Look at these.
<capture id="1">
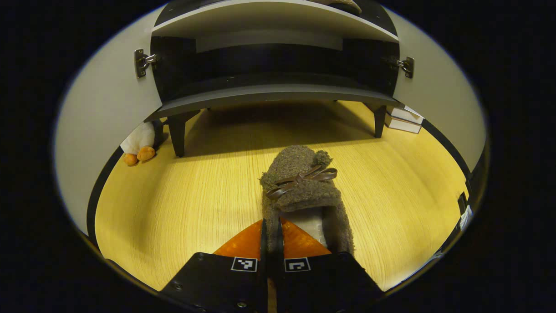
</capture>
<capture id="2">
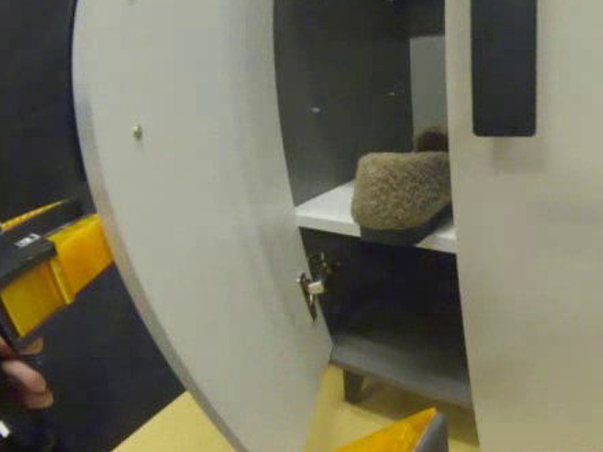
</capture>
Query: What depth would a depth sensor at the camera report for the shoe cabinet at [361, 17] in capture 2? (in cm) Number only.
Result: 53.0
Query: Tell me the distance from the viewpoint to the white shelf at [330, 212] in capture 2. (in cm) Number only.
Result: 47.3
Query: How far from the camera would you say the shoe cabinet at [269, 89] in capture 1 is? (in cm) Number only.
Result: 18.9
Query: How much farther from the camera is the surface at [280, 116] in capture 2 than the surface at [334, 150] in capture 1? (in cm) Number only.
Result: 20.8
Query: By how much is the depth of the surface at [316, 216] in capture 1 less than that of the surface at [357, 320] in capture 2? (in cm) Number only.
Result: 44.0
